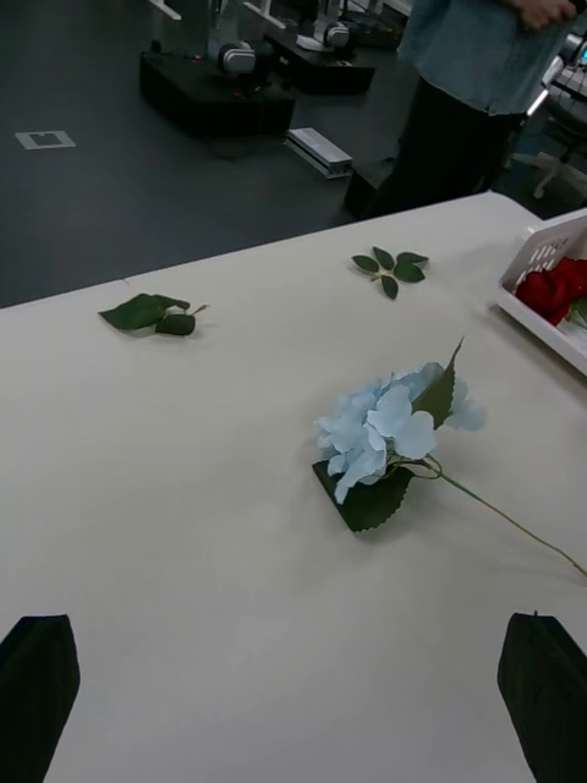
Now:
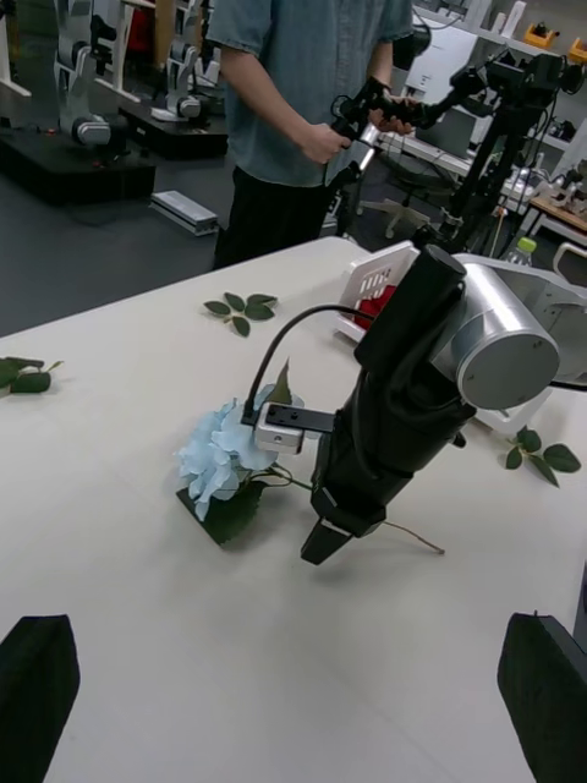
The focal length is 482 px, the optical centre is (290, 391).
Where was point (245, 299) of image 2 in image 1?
[394, 256]
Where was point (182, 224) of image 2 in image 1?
[315, 165]
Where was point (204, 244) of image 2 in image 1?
[335, 188]
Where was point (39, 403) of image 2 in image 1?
[183, 346]
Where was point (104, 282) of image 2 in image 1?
[232, 219]
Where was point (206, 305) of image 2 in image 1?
[353, 259]
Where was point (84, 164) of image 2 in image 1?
[226, 94]
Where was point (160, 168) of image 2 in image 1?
[300, 102]
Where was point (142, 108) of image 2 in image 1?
[287, 35]
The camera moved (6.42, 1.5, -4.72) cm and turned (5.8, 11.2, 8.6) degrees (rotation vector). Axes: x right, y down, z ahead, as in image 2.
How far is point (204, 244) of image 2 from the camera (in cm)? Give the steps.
Same point in image 1: (335, 188)
Lens distortion: small
Without the rotation = (335, 188) rotated by (-5.8, -11.2, -8.6) degrees = (214, 245)
Parallax in x = 214 − 204 = 10 px
Pixels from centre = 214 − 290 = -76 px
Depth = (focal length × move right − pixels from centre × move ahead) / parallax = (482 × 6.42 − (-76) × (-4.72)) / 10 = (3094.44 − 358.72) / 10 = 2735.72 / 10 = 273.6 cm
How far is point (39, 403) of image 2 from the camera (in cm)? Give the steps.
Same point in image 1: (183, 346)
Lens distortion: small
Without the rotation = (183, 346) rotated by (-5.8, -11.2, -8.6) degrees = (77, 418)
Parallax in x = 77 − 39 = 38 px
Pixels from centre = 77 − 290 = -213 px
Depth = (focal length × move right − pixels from centre × move ahead) / parallax = (482 × 6.42 − (-213) × (-4.72)) / 38 = (3094.44 − 1005.36) / 38 = 2089.08 / 38 = 55.0 cm
